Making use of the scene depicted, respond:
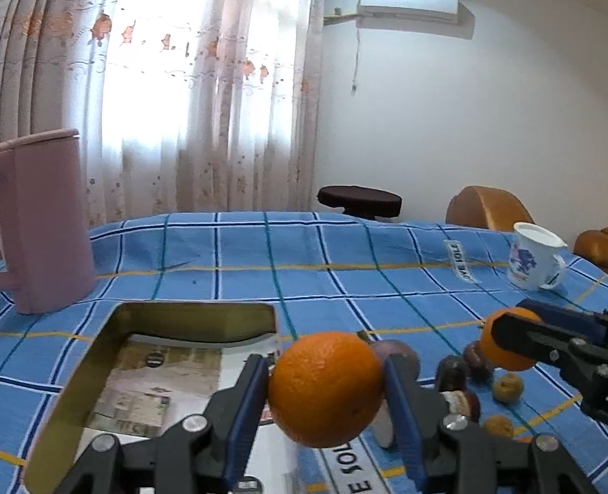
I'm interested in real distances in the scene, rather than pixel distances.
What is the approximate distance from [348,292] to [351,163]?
2366 millimetres

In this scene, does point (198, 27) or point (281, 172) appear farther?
point (281, 172)

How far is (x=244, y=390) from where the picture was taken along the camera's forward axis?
0.09m

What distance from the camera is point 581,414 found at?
178 mm

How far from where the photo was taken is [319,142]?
8.664ft

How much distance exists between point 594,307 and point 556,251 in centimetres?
12.0

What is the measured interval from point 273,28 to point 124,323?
206.0 centimetres

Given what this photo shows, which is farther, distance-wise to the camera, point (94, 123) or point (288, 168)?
point (288, 168)

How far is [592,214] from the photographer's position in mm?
1957

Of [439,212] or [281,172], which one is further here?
[439,212]

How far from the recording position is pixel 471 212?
4.969 ft

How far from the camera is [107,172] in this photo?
97.5cm

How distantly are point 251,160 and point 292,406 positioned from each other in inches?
72.78

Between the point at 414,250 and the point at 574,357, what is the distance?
1.341 feet

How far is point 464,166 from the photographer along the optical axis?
230.2 cm

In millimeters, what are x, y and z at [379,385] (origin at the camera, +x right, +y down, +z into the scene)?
(27, 50, 106)

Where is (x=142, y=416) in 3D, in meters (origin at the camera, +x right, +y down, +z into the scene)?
(-0.121, 0.120, 0.188)

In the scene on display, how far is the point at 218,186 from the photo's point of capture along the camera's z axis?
158.9 cm

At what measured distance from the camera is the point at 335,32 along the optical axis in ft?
7.61

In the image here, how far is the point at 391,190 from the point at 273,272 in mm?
2320

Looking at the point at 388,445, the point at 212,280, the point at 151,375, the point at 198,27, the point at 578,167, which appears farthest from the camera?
the point at 578,167

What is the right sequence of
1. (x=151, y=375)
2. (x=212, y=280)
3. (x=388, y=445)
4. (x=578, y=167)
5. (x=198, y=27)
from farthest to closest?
(x=578, y=167)
(x=198, y=27)
(x=212, y=280)
(x=151, y=375)
(x=388, y=445)

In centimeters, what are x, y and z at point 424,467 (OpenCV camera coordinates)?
(2.8, 5.2, 5.8)
